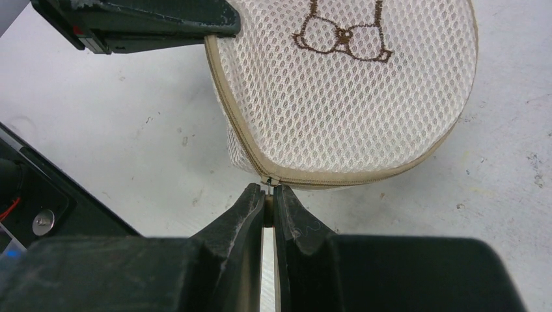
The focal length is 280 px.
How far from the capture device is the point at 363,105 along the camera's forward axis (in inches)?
5.95

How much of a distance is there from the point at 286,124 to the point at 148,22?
0.295 feet

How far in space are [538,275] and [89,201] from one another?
430 mm

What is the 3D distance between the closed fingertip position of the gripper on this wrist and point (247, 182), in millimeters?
140

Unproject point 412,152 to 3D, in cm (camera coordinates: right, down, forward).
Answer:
(7.3, -0.2, 14.8)

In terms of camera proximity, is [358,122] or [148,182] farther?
[148,182]

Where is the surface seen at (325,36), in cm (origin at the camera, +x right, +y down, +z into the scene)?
(2.8, -6.5, 15.4)

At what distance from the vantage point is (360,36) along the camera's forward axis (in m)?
0.15

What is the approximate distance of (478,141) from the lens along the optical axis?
9.75 inches

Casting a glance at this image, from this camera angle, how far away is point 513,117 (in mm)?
247

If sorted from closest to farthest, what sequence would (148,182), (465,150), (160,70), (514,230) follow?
1. (514,230)
2. (465,150)
3. (148,182)
4. (160,70)

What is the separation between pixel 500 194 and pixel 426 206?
0.06 metres

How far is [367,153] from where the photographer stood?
0.15 meters

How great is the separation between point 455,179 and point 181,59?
0.33 metres

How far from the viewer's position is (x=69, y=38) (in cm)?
15.6

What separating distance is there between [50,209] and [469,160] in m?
0.44

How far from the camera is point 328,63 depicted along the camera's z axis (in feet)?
0.50

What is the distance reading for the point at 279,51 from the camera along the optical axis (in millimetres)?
153

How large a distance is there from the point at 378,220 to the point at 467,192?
0.08 m

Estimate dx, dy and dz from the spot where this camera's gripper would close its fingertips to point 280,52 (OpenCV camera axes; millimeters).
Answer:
(6, -74, 4)

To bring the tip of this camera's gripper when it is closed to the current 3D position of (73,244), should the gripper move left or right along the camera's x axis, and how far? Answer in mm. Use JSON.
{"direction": "left", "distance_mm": 21}

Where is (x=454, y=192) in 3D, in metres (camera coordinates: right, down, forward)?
(0.154, 0.031, 0.240)

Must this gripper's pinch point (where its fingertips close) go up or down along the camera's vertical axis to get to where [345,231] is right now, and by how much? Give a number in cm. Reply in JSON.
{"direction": "down", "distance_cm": 4.9}

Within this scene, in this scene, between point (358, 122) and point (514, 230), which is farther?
point (514, 230)

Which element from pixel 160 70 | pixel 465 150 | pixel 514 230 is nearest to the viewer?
pixel 514 230

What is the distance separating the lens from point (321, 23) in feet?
0.51
